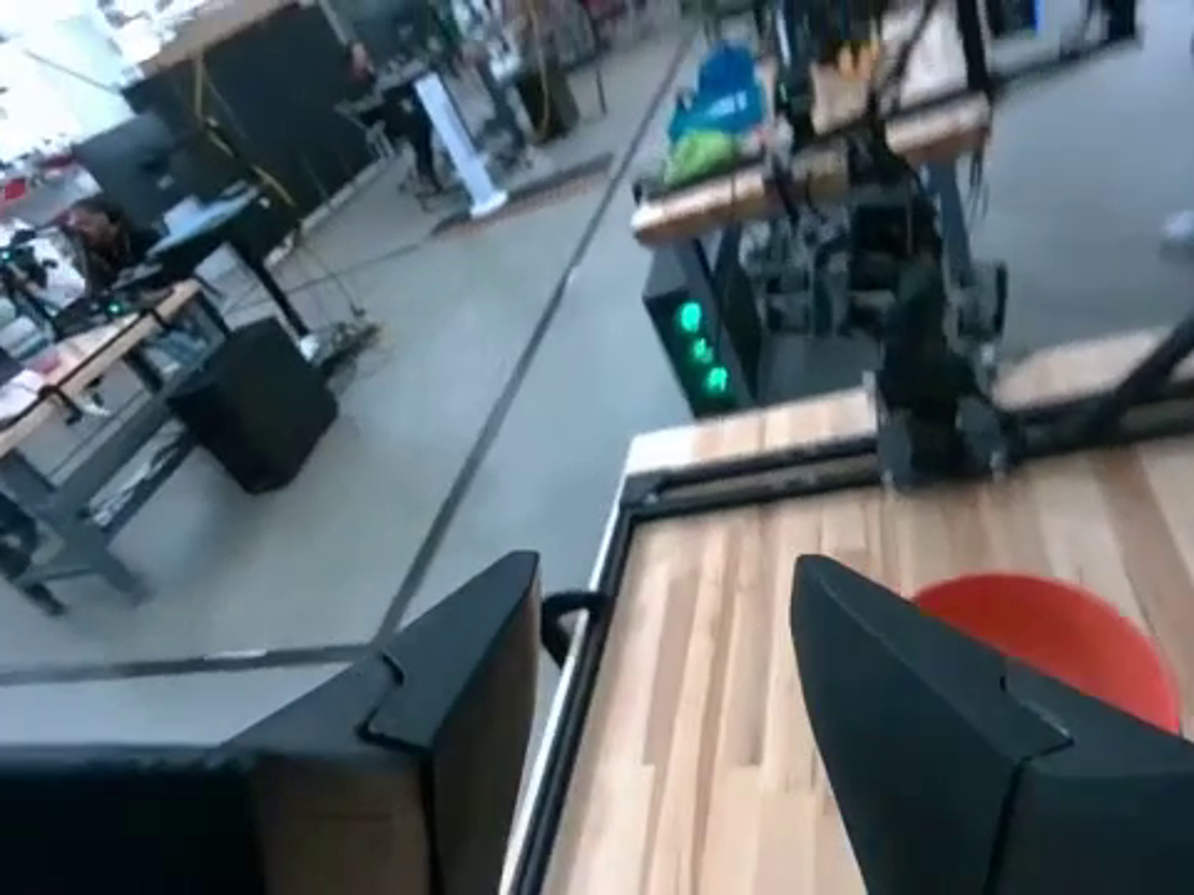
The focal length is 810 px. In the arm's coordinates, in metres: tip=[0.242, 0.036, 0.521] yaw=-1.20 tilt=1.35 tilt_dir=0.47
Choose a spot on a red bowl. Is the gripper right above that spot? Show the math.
Red bowl: at (1036, 617)
Spot straight below the gripper: below the picture
Gap right in the picture ≈ 0.109 m
Gap up in the picture ≈ 0.256 m
Picture right, in the arm's axes = (cos(yaw), sin(yaw)) = (cos(-1.20), sin(-1.20)) = (0.362, -0.932)
Picture up, in the arm's axes = (-sin(yaw), cos(yaw)) = (0.932, 0.362)
Move = gap right × picture right + gap up × picture up = 0.109 × (0.362, -0.932) + 0.256 × (0.932, 0.362) = (0.278, -0.009) m
Target = tip + move = (0.242, 0.036) + (0.278, -0.009) = (0.520, 0.027) m
Distance to move = √(0.278² + (-0.009)²) = 0.278 m
Lined up (within 0.02 m)? 0.278 ≥ 0.02, so no
